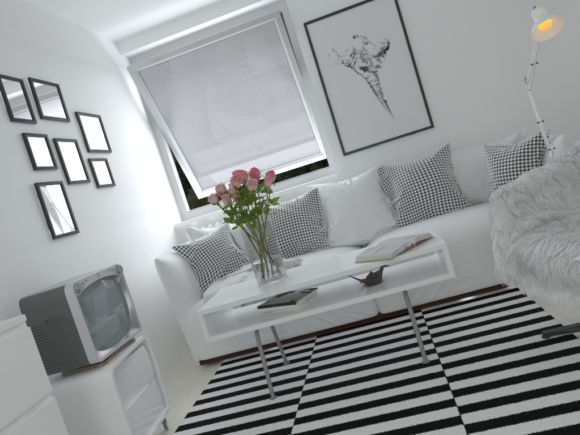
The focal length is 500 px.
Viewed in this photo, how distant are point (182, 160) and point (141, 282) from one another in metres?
1.47

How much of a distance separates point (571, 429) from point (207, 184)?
145 inches

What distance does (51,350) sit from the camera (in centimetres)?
207

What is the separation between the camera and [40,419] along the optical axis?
1600mm

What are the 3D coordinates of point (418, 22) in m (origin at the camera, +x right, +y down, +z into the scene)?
(0.97, -1.47, 3.78)

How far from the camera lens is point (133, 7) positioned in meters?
3.58

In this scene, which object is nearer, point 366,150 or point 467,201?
point 467,201

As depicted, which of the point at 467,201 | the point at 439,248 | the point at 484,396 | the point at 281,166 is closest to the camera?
the point at 484,396

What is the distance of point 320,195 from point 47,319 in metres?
2.10

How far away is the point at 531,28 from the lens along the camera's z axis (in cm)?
368

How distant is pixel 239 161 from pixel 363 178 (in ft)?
4.61

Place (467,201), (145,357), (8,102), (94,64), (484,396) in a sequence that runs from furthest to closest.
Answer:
1. (94,64)
2. (467,201)
3. (8,102)
4. (145,357)
5. (484,396)

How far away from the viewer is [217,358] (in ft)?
10.5

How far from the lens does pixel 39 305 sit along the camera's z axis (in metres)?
2.05

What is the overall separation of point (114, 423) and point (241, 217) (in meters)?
1.07

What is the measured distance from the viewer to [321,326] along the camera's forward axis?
3.05 m

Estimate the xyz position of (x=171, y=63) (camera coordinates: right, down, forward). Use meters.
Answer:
(-0.95, -1.23, 4.03)

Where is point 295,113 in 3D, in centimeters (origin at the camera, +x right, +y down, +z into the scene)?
(5, -89, 430)

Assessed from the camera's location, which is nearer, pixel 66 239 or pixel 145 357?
pixel 145 357

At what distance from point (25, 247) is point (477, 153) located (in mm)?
2770

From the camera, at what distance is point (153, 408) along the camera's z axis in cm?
235

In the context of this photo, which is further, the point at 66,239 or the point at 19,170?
the point at 66,239

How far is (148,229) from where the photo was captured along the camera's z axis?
370 cm
